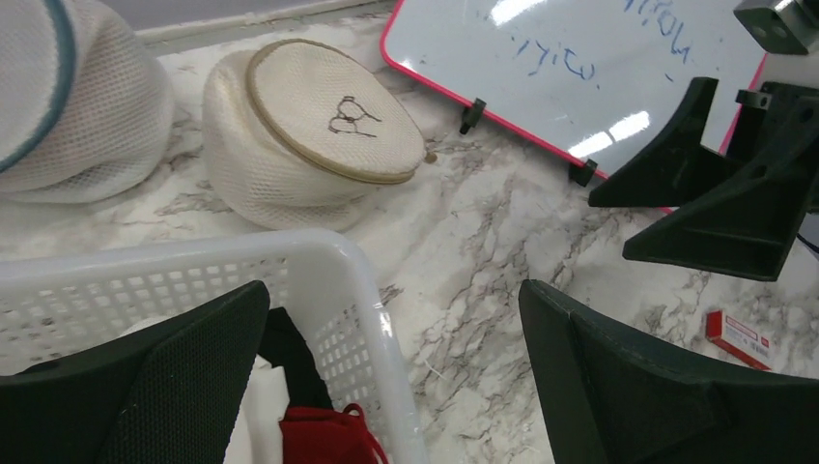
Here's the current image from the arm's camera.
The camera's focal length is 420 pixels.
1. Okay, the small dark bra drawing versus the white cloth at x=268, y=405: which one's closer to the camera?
white cloth
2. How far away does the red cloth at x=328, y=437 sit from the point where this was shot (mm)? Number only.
242
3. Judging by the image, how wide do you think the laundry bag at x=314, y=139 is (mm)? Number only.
176
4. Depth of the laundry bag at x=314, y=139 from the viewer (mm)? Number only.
295
